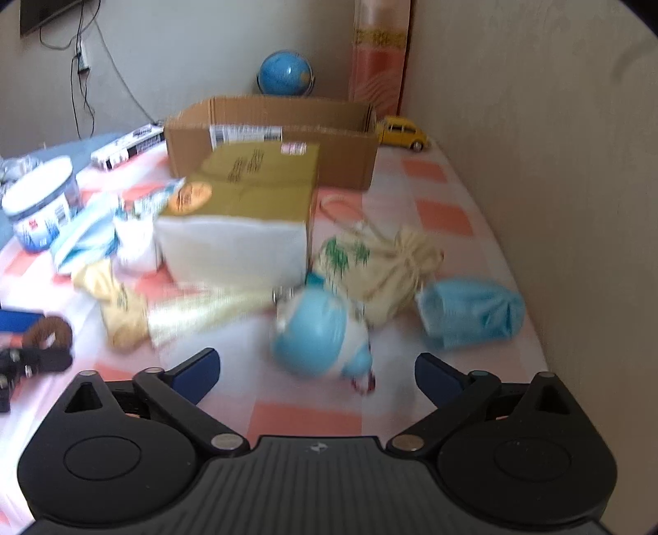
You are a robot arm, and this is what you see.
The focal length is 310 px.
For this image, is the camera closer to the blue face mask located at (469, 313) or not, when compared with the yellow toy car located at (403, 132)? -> yes
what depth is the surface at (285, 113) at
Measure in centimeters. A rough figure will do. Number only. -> 37
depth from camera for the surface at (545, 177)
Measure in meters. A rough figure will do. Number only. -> 0.19
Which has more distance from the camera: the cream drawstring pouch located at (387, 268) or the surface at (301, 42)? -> surface at (301, 42)
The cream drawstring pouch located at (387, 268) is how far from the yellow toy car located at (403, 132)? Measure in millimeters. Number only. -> 315
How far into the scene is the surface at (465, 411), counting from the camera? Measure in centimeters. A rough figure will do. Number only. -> 7
